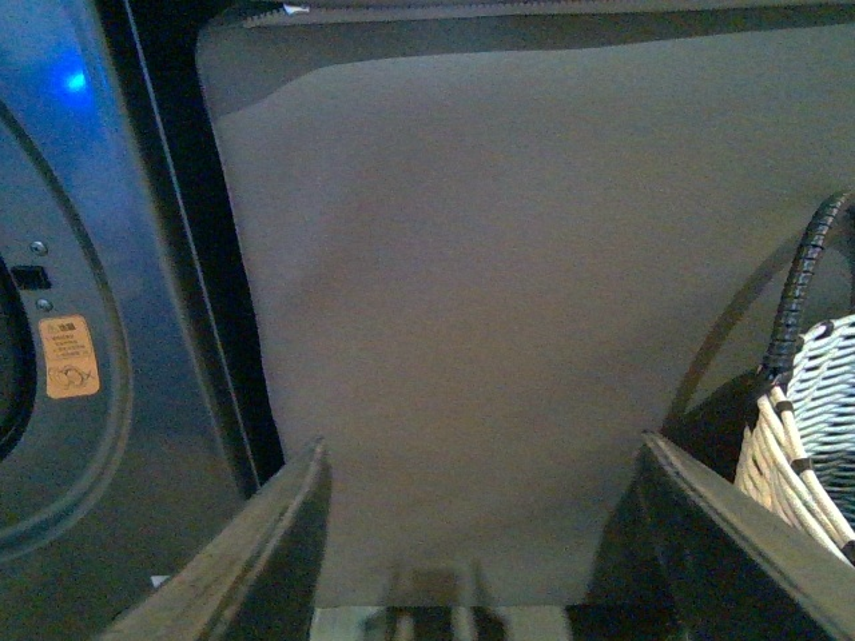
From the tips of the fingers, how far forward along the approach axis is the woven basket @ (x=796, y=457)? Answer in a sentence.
The forward offset of the woven basket @ (x=796, y=457) from the gripper's fingertips along the approach axis is 0.090 metres.
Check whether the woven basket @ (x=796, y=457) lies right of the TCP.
Yes
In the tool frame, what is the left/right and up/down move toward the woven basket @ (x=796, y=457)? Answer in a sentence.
The alignment correction needed for the woven basket @ (x=796, y=457) in the tool frame is 0.148 metres right and 0.089 metres down.
